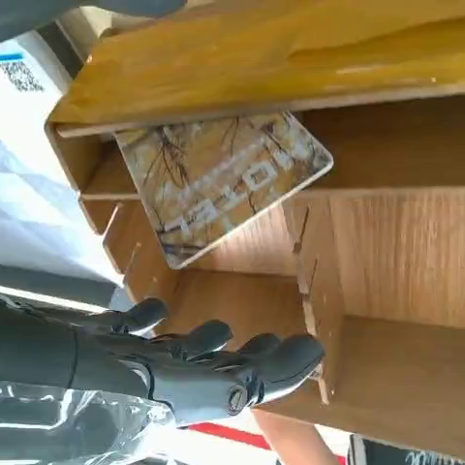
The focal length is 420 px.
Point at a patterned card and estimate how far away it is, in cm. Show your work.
Position in the image: (218, 169)
Opposite edges: (142, 203), (308, 132)
Apparent span = sqrt((308 - 142)^2 + (203 - 132)^2) = 181 px
Actual span ≈ 5.5 cm
Distance from the camera = focal length * actual span / apparent span = 420 * 5.5 / 181 = 12.8 cm
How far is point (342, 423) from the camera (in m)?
0.208
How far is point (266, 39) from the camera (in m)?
0.143
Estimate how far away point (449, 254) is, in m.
0.186
